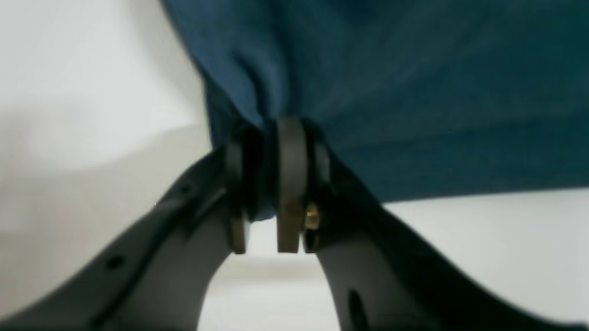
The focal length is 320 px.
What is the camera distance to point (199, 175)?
86 millimetres

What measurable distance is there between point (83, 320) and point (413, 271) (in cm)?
5.6

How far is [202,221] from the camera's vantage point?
0.075 m

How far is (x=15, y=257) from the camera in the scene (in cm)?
18.6

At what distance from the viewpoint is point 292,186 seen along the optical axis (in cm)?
8.8

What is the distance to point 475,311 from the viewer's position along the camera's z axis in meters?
0.053

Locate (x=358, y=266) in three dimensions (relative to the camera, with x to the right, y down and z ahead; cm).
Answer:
(1.4, 2.3, 7.3)

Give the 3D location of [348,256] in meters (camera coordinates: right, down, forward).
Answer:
(0.013, 0.022, 0.077)

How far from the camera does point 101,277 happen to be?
0.180 feet

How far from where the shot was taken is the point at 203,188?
0.267ft

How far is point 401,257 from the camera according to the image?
0.062m

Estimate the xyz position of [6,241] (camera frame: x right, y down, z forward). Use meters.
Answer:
(-0.178, 0.047, 0.181)

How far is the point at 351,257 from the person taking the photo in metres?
0.076

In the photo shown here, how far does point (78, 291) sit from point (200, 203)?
3.1 cm
